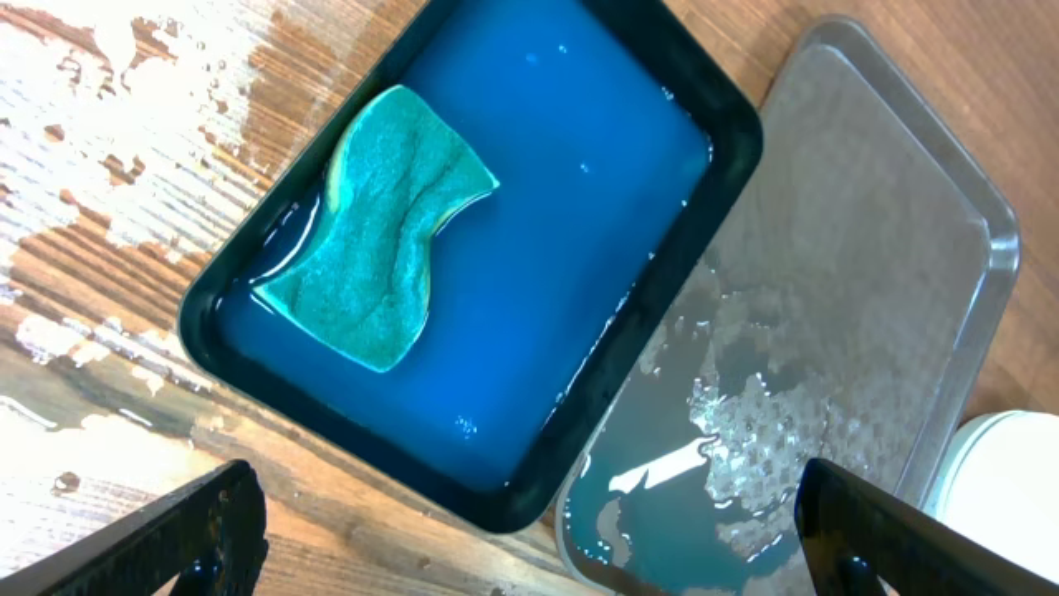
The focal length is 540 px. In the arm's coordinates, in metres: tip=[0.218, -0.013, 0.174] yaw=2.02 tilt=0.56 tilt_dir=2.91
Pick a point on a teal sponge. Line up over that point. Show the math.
Teal sponge: pixel (384, 224)
Going straight down, the gripper lands at: (395, 361)
Gap right in the picture ≈ -0.007 m
Gap up in the picture ≈ 0.062 m
Picture right, in the arm's axes = (cos(yaw), sin(yaw)) = (cos(2.02), sin(2.02)) = (-0.434, 0.901)
Picture up, in the arm's axes = (-sin(yaw), cos(yaw)) = (-0.901, -0.434)
Move = gap right × picture right + gap up × picture up = -0.007 × (-0.434, 0.901) + 0.062 × (-0.901, -0.434) = (-0.053, -0.033) m
Target = tip + move = (0.218, -0.013) + (-0.053, -0.033) = (0.165, -0.046) m
Distance to move = √((-0.053)² + (-0.033)²) = 0.062 m
Lined up already (within 0.02 m)? 0.062 ≥ 0.02, so no
